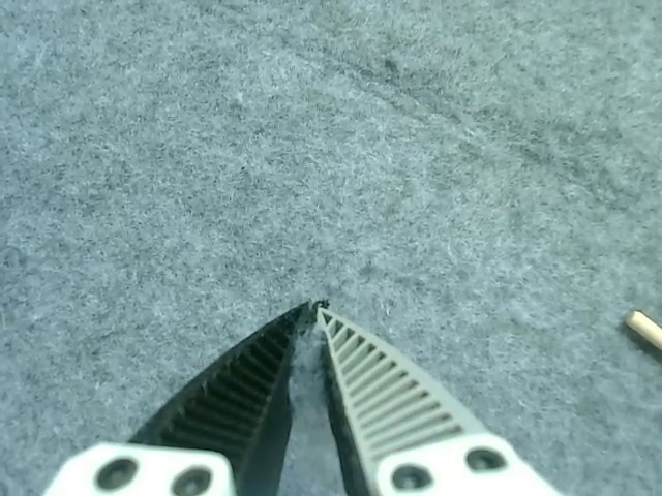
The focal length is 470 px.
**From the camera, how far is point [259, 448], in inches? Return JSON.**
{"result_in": 3.3}

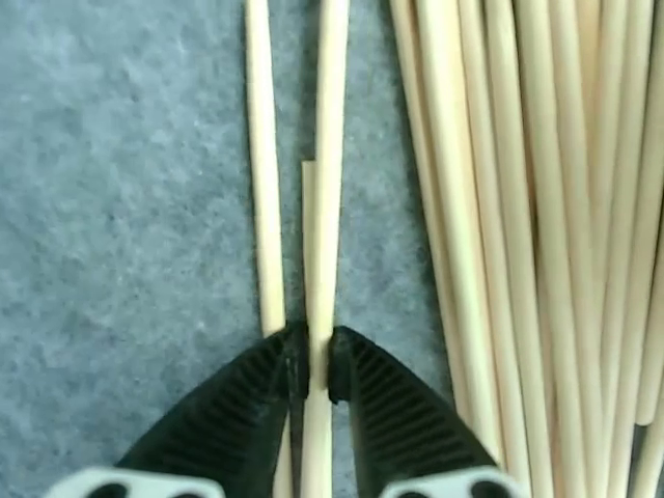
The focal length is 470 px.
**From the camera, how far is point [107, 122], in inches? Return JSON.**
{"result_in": 4.0}

